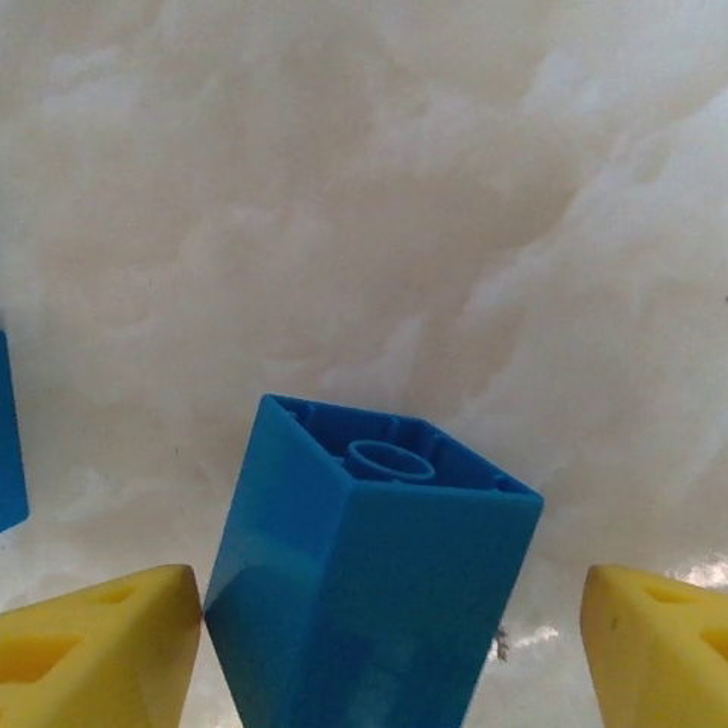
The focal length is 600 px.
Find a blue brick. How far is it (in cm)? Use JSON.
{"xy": [376, 542], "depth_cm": 7.3}
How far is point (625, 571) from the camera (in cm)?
8.6
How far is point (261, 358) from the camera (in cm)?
11.0
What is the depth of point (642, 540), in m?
0.106
